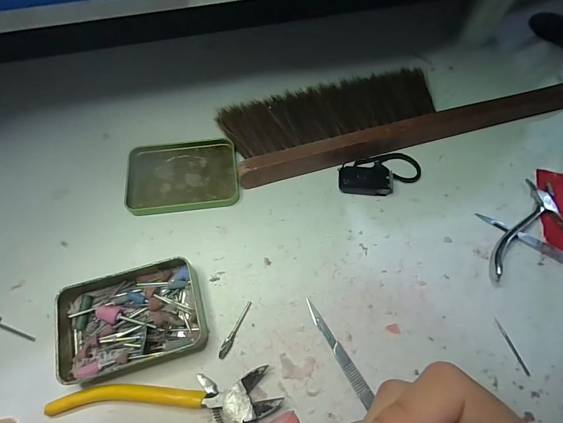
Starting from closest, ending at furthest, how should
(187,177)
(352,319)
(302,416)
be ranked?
(302,416)
(352,319)
(187,177)

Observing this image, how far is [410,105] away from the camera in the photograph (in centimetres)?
31.5

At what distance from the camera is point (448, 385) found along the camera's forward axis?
0.401 feet

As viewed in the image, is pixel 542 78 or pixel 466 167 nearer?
pixel 466 167

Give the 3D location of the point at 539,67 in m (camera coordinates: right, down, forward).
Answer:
(0.306, -0.171, 0.385)

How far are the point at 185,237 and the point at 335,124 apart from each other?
0.558 ft

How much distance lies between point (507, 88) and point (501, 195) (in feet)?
0.463

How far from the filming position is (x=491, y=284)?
0.260 meters

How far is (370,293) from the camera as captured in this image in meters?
0.256

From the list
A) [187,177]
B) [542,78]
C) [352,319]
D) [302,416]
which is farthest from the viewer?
[542,78]

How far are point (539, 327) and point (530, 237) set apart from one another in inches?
2.95

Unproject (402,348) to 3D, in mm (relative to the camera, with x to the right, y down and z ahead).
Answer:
(90, 101, 238)

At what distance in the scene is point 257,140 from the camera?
0.960ft

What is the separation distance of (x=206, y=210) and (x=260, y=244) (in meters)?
0.057

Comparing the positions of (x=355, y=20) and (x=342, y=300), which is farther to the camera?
(x=355, y=20)

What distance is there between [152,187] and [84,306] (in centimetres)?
11.1

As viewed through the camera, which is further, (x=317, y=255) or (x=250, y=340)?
(x=317, y=255)

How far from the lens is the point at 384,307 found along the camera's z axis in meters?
0.251

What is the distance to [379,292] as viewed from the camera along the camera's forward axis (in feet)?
0.839

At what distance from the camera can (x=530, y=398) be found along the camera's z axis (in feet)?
0.743

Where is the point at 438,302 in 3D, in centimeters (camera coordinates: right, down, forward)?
(12.4, 7.2, 25.4)

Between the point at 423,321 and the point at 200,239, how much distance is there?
189mm

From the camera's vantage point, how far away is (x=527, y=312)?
0.251 metres
